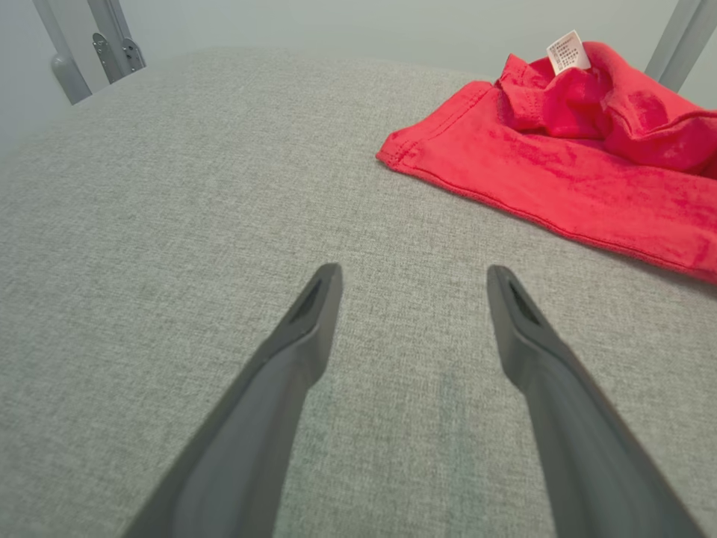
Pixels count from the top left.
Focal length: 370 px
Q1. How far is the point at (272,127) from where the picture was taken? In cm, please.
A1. It's 25.2 cm away.

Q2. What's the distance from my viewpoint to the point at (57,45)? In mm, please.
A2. The camera is 658 mm from the point at (57,45).

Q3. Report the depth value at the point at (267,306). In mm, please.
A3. Estimated at 159 mm.

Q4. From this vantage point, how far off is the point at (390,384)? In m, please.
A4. That's 0.137 m.

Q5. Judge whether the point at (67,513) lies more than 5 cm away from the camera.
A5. Yes

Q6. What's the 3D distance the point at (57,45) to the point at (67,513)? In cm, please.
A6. It comes to 84.3 cm.

